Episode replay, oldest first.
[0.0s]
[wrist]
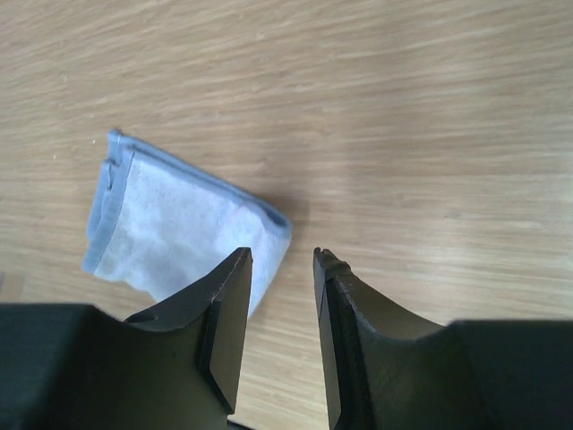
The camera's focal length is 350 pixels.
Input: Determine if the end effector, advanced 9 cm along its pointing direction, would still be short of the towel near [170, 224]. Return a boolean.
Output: true
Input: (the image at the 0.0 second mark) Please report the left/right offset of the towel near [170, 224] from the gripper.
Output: Looks like 10.9 cm to the left.
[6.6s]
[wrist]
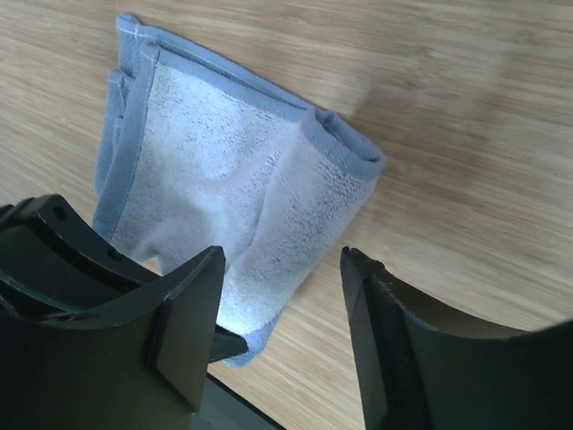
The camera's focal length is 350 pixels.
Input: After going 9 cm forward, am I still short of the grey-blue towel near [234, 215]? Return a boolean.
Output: false
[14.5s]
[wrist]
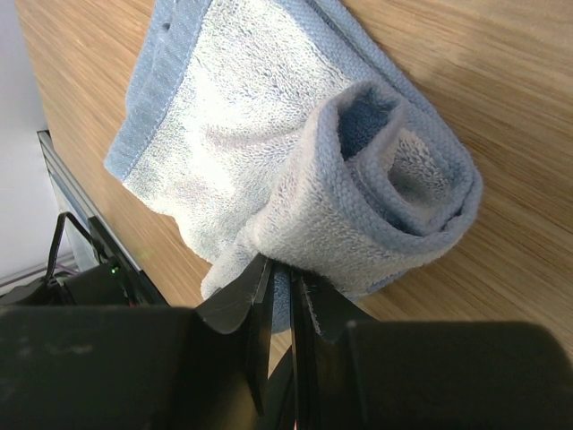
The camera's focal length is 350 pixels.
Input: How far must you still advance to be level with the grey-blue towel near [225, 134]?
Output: 5.5 cm.
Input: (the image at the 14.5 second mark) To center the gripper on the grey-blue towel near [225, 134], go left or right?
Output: Left, that's it.
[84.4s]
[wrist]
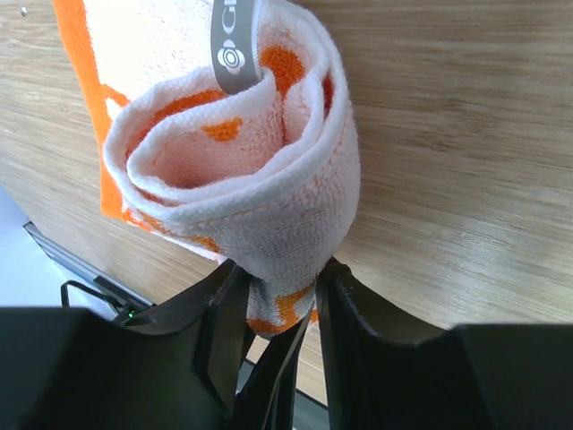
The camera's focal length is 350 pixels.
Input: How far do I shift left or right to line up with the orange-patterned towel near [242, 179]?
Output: Maybe 0.8 cm to the left.
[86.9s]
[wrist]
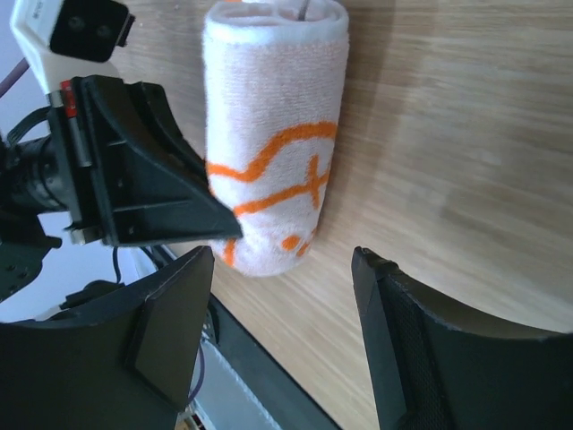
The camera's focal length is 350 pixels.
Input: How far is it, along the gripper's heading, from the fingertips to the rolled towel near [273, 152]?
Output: It's 3.8 cm.
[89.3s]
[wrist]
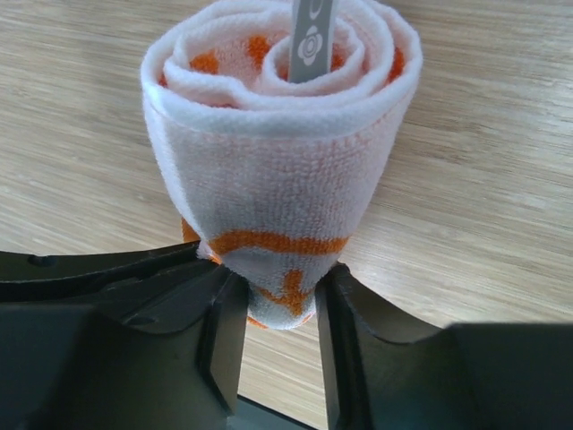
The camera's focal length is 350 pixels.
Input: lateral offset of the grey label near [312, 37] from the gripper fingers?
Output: 0.9 cm to the right or so.
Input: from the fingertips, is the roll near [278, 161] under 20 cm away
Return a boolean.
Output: true
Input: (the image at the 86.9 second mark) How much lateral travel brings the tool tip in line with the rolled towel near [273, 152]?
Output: Looks like 0.4 cm to the left.
